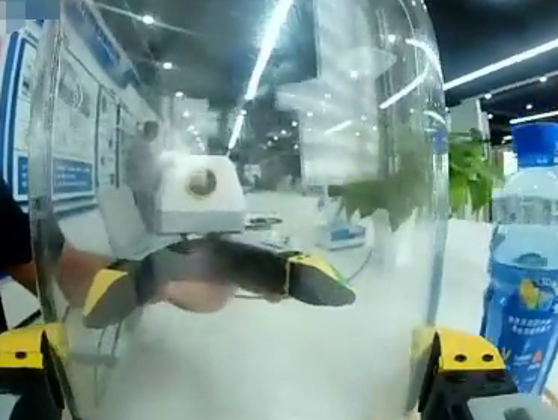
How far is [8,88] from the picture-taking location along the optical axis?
127.1 centimetres

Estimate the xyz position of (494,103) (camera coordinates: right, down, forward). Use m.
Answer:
(3.700, -1.647, 4.268)

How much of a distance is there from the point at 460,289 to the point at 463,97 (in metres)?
4.850

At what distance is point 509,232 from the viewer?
15.7cm

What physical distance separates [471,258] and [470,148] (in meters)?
0.287

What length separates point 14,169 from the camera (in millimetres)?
1437

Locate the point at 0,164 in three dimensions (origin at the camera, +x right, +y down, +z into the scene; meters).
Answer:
(-1.574, -0.213, 1.289)

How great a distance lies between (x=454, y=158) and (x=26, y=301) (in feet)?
7.563

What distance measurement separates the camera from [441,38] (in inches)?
122.69

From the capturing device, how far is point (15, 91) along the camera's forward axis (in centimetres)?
135.6

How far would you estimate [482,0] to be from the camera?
89.05 inches

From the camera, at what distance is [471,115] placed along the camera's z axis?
12.757ft

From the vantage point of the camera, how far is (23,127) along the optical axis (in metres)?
1.505

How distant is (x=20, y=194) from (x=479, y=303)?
223.6 cm

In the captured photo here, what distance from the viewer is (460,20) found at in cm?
268.8

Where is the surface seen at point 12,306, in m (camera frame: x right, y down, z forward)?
(-1.594, 0.659, 1.387)
